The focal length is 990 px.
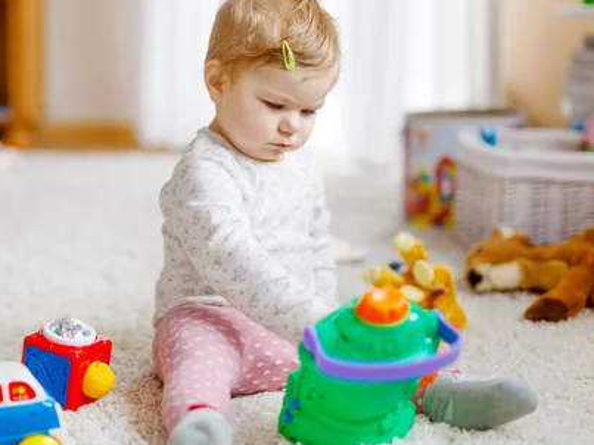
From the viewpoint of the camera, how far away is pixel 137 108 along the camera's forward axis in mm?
3301

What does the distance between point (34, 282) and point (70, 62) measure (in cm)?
193

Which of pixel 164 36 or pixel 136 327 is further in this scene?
pixel 164 36

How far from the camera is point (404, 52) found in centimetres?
294

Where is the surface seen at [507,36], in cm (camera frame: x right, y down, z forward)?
(62, -55, 295)

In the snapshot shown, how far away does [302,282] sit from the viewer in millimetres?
1266

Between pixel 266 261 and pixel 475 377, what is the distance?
27 cm

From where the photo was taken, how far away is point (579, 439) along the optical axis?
1.04 m

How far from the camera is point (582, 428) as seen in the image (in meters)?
1.08

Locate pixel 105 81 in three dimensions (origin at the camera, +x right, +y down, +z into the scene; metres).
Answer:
(-0.67, -0.49, 3.46)

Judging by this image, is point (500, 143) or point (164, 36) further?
point (164, 36)

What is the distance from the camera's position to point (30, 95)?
315cm

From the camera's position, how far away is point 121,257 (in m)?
1.83

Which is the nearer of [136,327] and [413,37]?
[136,327]

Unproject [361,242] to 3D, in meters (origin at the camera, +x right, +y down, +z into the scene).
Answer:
(0.13, 0.04, 1.99)

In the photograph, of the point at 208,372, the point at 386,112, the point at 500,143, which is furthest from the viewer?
the point at 386,112

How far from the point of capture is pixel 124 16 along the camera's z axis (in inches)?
133

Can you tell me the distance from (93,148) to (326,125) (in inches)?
30.3

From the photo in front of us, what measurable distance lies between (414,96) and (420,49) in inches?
5.7

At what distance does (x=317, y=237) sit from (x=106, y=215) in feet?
3.11

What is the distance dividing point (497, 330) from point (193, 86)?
1.98m

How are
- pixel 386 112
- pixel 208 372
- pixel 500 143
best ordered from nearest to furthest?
pixel 208 372 → pixel 500 143 → pixel 386 112

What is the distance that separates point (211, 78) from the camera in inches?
46.4
